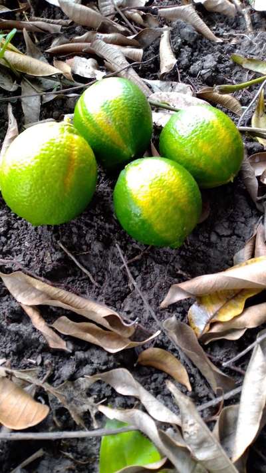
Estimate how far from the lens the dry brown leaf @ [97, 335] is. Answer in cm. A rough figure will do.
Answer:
around 42 cm
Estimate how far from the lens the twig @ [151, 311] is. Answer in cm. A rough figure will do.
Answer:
around 44 cm
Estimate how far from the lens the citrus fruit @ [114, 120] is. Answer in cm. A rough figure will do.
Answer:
around 46 cm
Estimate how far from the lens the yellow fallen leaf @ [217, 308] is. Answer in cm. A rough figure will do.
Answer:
around 44 cm
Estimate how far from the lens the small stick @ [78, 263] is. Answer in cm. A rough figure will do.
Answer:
around 47 cm
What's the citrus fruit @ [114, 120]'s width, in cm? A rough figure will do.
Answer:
around 6 cm
